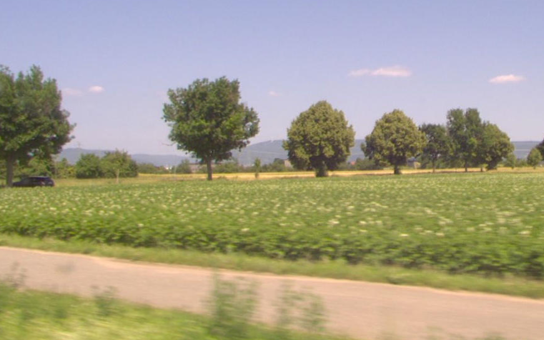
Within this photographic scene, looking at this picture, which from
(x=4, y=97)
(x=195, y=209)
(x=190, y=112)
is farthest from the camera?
(x=190, y=112)

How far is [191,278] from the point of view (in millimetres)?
10429

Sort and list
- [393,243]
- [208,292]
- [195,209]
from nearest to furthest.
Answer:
[208,292], [393,243], [195,209]

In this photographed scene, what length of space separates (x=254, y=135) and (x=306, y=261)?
68.8m

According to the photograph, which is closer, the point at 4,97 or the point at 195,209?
the point at 195,209

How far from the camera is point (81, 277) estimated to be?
10723 millimetres

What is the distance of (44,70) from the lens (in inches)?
2524

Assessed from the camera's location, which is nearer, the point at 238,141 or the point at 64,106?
the point at 64,106

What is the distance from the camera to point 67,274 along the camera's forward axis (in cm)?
1116

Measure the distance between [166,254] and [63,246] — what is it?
3.35 meters

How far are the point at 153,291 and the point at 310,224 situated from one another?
5.83 metres

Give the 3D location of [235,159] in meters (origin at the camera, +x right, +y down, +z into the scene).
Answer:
(-4.45, -1.26, 80.08)

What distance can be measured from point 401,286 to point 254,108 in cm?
7117

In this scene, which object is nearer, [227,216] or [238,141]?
[227,216]

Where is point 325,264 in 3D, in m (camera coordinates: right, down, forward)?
(0.94, 1.57, 10.51)

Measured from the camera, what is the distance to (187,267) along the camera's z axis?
1180 cm

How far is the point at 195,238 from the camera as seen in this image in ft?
47.4

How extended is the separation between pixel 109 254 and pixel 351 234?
5.23 meters

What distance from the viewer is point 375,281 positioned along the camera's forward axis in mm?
9367

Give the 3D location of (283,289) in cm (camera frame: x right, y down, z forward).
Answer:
(20, 168, 906)

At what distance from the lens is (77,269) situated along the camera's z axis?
460 inches

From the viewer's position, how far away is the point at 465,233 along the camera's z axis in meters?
12.0

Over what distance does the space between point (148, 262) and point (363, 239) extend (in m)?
4.32
